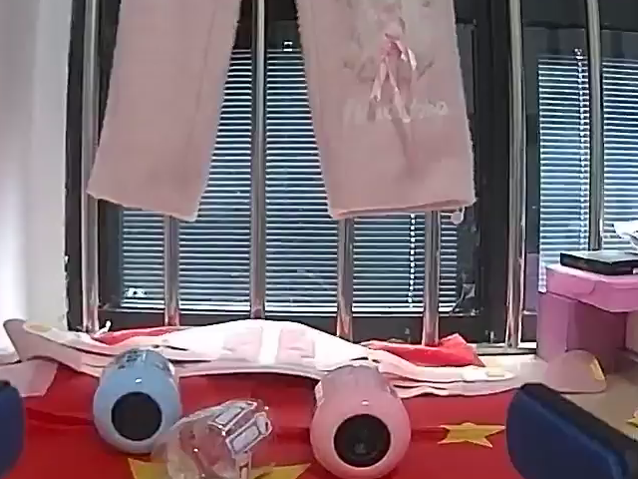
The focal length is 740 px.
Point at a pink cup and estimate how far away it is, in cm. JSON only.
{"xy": [362, 422], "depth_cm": 55.8}
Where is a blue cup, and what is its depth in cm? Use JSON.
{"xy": [135, 399], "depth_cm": 62.1}
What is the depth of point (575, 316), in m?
0.925
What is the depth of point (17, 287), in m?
1.146
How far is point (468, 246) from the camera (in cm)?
113.6
